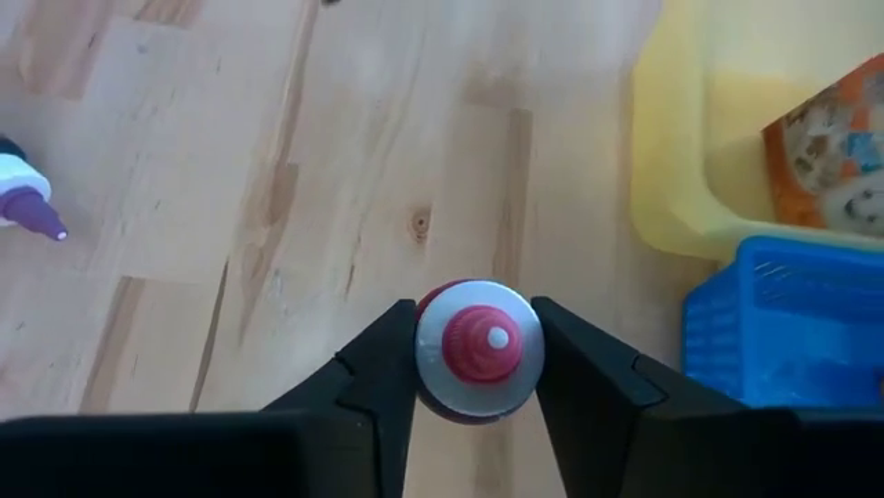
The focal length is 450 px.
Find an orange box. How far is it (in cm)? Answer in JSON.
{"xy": [823, 140], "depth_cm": 19.3}
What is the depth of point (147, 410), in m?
0.18
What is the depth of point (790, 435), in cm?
3.7
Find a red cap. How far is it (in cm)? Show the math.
Pixel: (484, 334)
Edges: (442, 344), (521, 344)
Apparent span = 521 - 442 = 79 px
Real span ≈ 1.5 cm
Depth = focal length * real span / apparent span = 450 * 1.5 / 79 = 8.5 cm
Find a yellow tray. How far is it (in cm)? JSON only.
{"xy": [741, 56], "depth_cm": 24.4}
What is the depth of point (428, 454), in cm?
18.7
